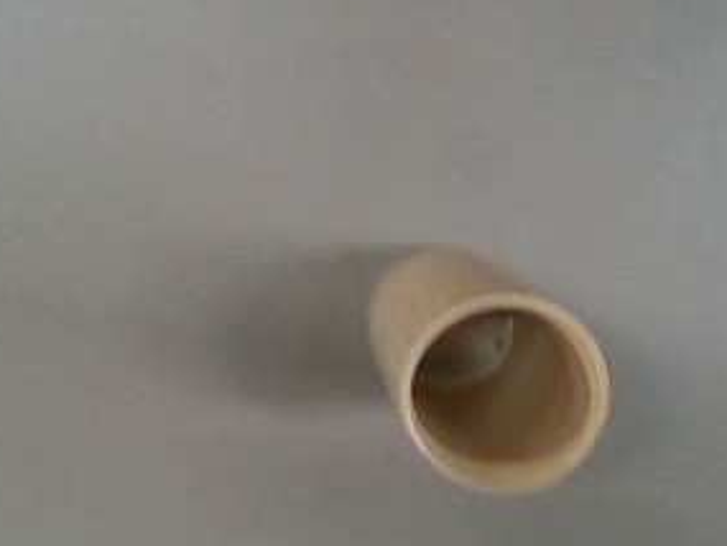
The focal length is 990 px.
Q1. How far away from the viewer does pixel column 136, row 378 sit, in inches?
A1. ~20 in

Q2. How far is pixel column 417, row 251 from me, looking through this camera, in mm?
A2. ~506 mm

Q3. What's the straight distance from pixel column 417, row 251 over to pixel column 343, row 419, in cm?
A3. ~10 cm

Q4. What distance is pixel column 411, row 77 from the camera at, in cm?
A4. ~49 cm

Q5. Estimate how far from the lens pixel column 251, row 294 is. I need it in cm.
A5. ~50 cm

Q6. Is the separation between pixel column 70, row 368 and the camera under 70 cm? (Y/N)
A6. Y

